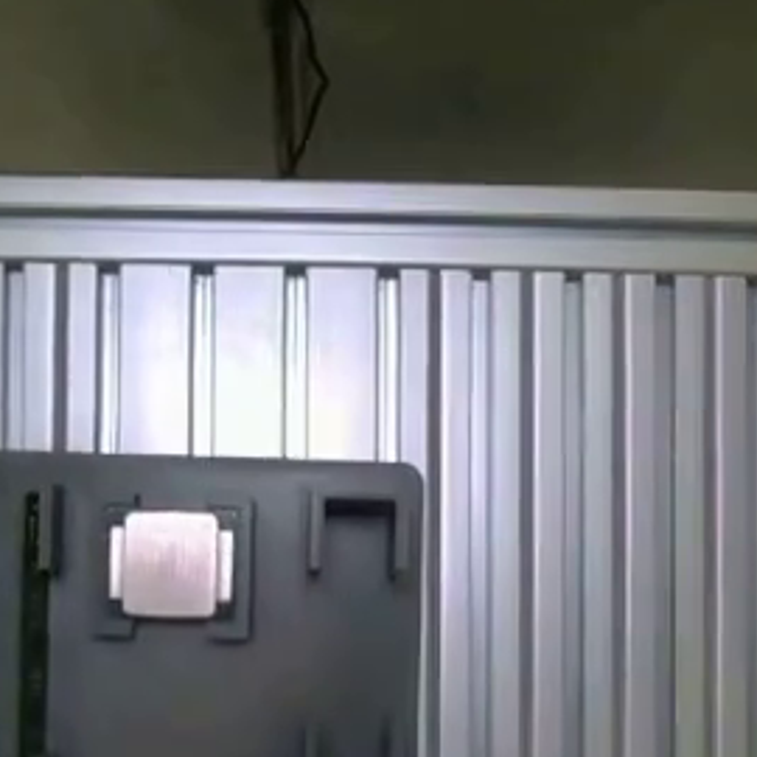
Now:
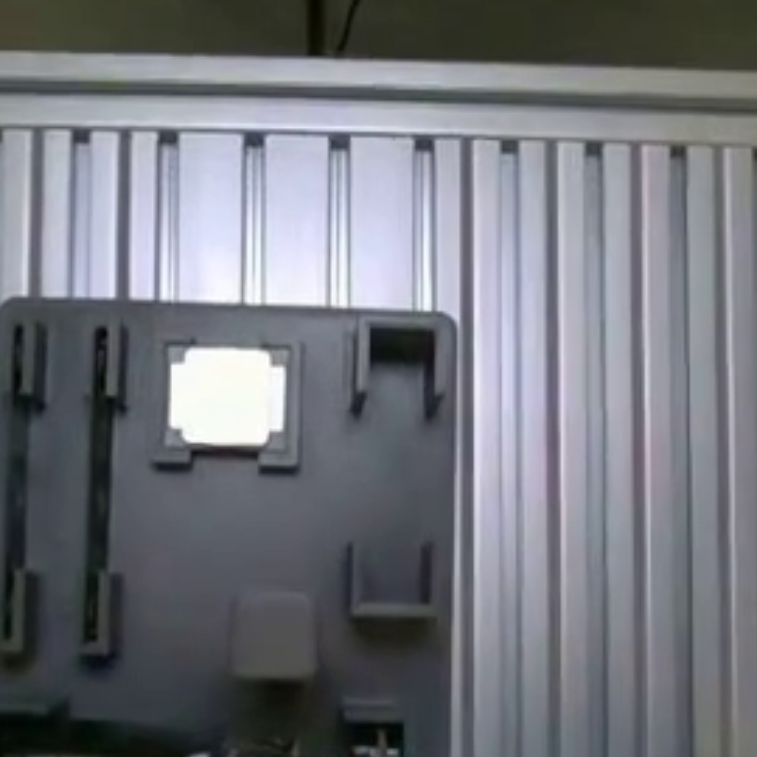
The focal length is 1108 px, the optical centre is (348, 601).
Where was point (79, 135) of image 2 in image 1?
[12, 267]
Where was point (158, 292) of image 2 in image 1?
[98, 442]
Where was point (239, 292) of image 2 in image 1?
[186, 440]
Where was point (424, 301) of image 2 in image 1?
[388, 448]
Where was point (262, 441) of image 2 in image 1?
[209, 612]
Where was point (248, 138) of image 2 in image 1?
[196, 269]
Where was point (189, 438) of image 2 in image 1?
[130, 610]
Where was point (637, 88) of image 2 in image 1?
[622, 211]
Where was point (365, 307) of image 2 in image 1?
[324, 458]
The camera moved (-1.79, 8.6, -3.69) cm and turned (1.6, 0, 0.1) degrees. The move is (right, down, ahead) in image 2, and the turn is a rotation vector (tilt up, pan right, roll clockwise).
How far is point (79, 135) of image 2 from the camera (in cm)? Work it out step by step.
In image 1: (12, 267)
Lens distortion: small
Corrected for the turn = (12, 267) rotated by (-1.6, 0, -0.1) degrees = (14, 301)
Disparity in y = 301 - 135 = 166 px
Pixels from centre = 301 - 601 = -300 px
Depth = (focal length * move down - pixels from centre * move ahead) / disparity = (1108 * 8.6 - (-300) * (-3.69)) / 166 = (9528.8 - 1107) / 166 = 8421.8 / 166 = 50.7 cm
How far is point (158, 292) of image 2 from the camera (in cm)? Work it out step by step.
In image 1: (98, 442)
Lens distortion: small
Corrected for the turn = (98, 442) rotated by (-1.6, 0, -0.1) degrees = (99, 474)
Disparity in y = 474 - 292 = 182 px
Pixels from centre = 474 - 601 = -127 px
Depth = (focal length * move down - pixels from centre * move ahead) / disparity = (1108 * 8.6 - (-127) * (-3.69)) / 182 = (9528.8 - 468.63) / 182 = 9060.17 / 182 = 49.8 cm
